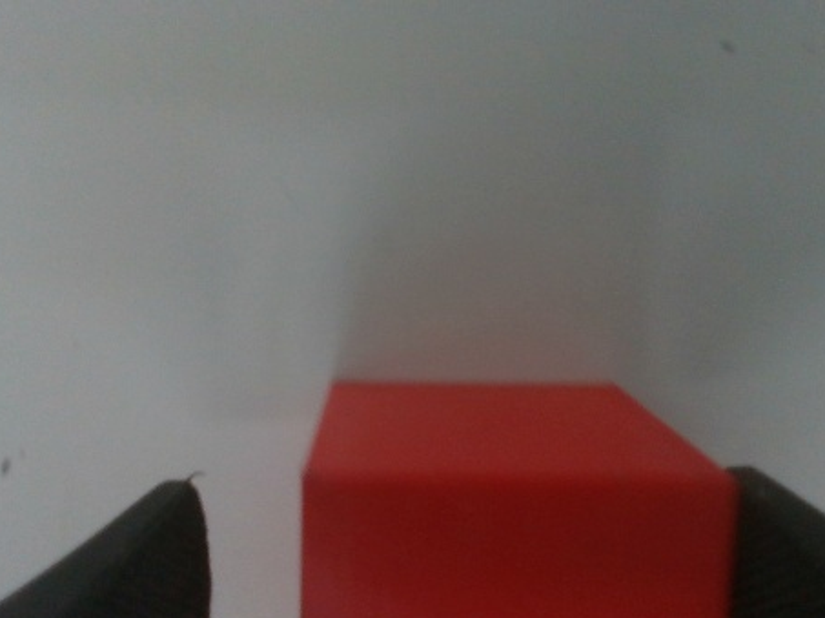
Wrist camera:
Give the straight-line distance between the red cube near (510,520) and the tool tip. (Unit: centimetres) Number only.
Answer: 1.7
